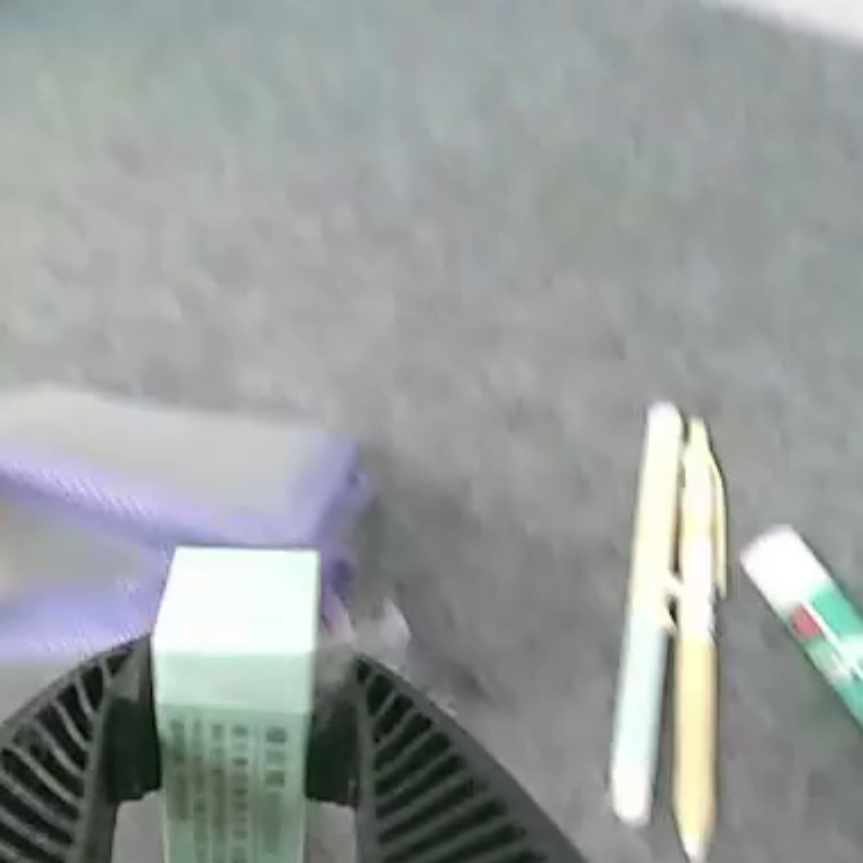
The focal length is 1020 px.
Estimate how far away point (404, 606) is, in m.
0.359
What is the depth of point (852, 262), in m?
0.387
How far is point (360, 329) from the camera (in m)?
0.410
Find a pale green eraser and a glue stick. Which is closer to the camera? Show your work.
Pale green eraser: at (233, 757), depth ~ 12.4 cm
Glue stick: at (855, 654), depth ~ 31.5 cm
Comparison: 12.4 < 31.5
Closer to the camera: pale green eraser
